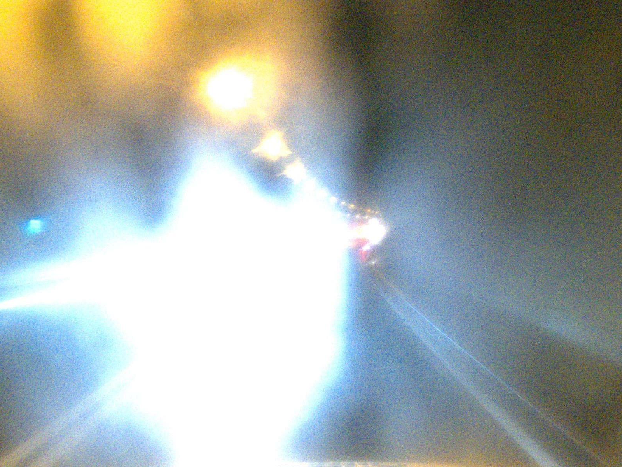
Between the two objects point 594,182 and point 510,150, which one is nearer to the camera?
point 594,182

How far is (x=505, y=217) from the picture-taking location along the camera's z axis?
36.9 ft

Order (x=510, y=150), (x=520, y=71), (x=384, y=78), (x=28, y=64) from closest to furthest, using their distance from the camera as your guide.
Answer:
(x=520, y=71), (x=510, y=150), (x=28, y=64), (x=384, y=78)

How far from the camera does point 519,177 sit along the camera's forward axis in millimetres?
10417

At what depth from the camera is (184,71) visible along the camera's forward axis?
581 inches

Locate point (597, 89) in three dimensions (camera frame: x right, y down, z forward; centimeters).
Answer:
(336, -161, 729)

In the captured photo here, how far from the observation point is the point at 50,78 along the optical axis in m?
14.5

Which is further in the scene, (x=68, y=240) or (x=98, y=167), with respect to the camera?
(x=98, y=167)

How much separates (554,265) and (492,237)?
316 cm

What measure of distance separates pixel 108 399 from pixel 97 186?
50.0 ft

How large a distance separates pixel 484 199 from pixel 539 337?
4618mm

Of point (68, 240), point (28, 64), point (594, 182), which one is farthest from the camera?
point (68, 240)

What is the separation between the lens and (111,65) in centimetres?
1401

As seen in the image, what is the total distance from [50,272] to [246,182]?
28.1 meters

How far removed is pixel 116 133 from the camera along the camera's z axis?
20132 mm

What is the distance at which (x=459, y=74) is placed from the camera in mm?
12353

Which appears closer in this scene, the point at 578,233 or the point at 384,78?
the point at 578,233

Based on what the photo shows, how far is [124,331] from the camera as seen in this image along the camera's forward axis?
30.9ft

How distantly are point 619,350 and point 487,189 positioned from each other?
614 centimetres

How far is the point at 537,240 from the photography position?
9.40 m

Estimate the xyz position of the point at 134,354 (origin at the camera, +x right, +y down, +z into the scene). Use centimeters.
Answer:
(-204, 133, 731)

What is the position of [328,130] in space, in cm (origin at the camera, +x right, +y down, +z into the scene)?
(64, -362, 2312)

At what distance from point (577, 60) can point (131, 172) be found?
18.0m
